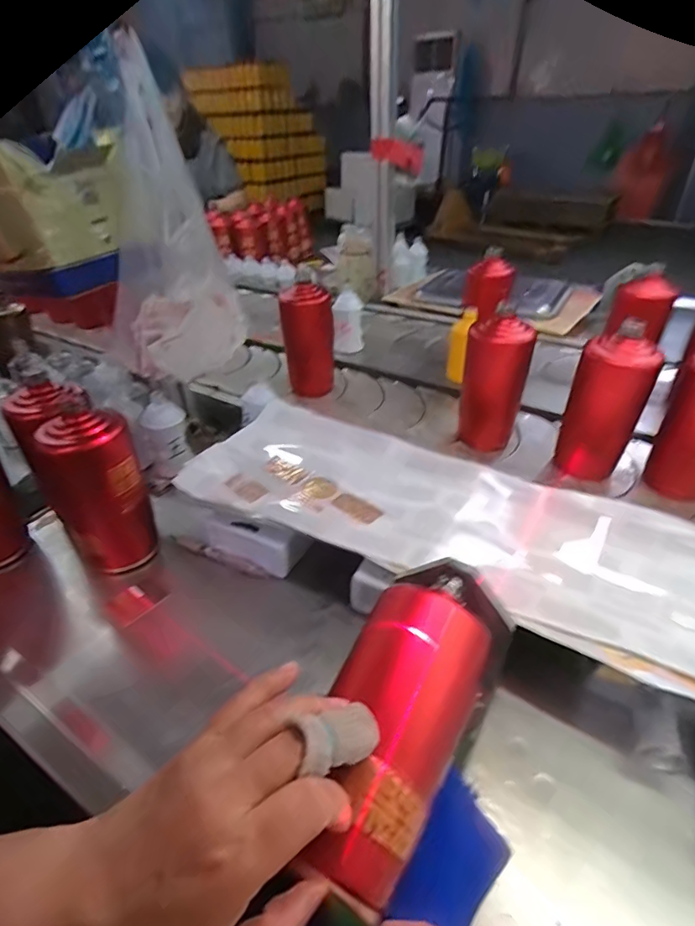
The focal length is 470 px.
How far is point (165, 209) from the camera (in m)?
0.50
